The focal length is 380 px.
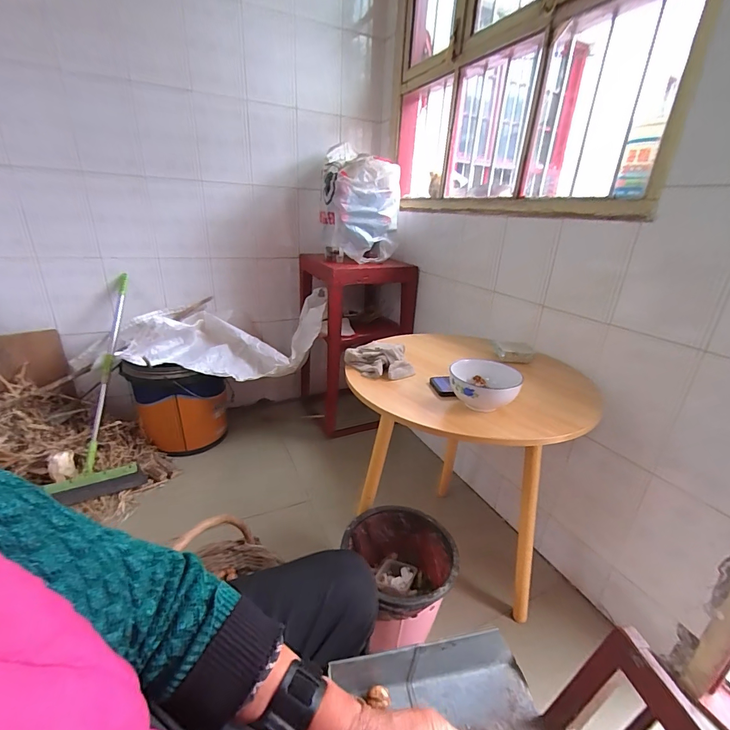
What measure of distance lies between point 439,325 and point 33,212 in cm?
160.1

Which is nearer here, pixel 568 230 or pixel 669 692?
pixel 669 692

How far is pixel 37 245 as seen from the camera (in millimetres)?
1459

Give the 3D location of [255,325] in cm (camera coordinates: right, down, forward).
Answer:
(-55.5, -19.6, 191.9)

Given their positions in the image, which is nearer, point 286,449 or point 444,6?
point 286,449

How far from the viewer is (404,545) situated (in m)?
0.994

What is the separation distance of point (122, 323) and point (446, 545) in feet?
5.069

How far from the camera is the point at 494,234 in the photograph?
50.49 inches

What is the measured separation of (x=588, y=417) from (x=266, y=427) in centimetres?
144.6

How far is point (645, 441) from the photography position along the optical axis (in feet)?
2.851

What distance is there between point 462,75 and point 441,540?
166.6 centimetres

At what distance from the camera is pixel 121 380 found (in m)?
1.678

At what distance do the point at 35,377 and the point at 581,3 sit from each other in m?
2.225

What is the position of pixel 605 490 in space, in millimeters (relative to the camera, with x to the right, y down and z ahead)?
(635, 334, 975)

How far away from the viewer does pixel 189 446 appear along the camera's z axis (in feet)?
5.476

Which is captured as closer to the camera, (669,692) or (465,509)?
(669,692)

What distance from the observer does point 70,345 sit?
1.670m

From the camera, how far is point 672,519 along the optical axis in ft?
2.728

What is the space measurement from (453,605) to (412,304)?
1.239m

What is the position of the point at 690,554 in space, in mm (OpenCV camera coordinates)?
(719, 420, 812)

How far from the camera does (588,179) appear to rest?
4.283ft

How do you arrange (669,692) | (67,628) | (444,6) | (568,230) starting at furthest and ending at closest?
1. (444,6)
2. (568,230)
3. (669,692)
4. (67,628)

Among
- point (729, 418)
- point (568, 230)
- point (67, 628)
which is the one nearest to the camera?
point (67, 628)
